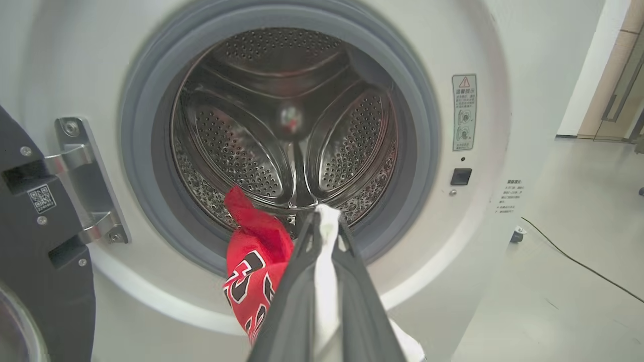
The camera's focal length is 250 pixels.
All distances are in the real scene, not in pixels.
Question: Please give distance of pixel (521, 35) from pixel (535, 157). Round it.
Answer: 0.12 metres

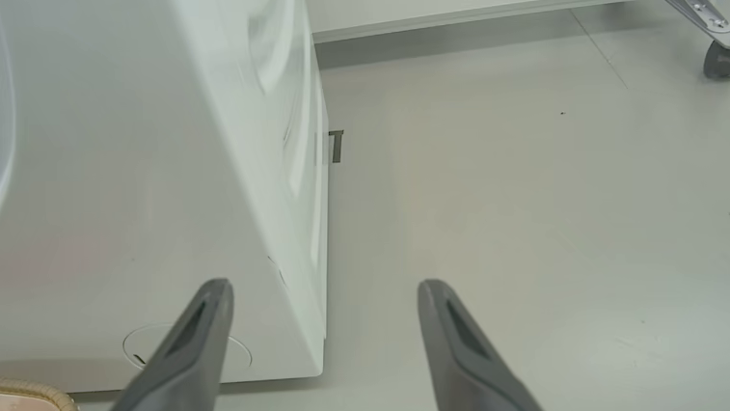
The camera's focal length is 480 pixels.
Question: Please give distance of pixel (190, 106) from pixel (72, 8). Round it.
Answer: 0.05 metres

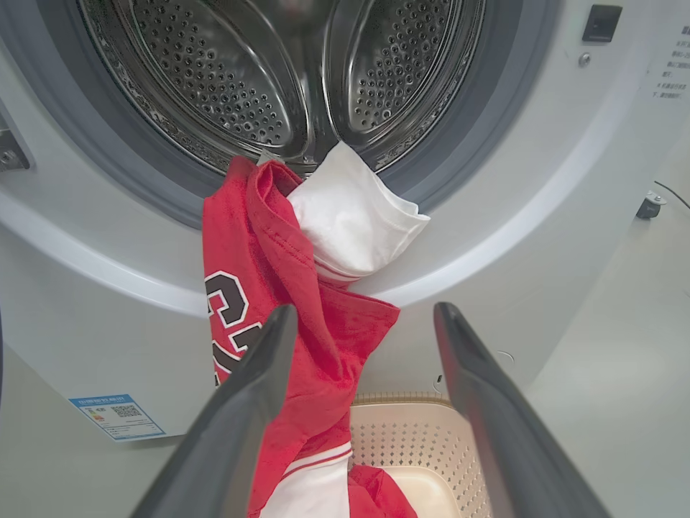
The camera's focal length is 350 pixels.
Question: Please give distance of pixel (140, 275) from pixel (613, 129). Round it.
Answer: 0.36 metres

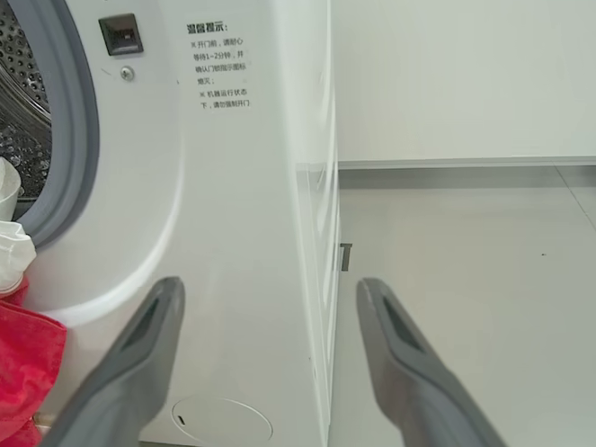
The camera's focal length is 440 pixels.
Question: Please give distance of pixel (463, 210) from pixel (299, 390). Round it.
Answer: 0.55 metres

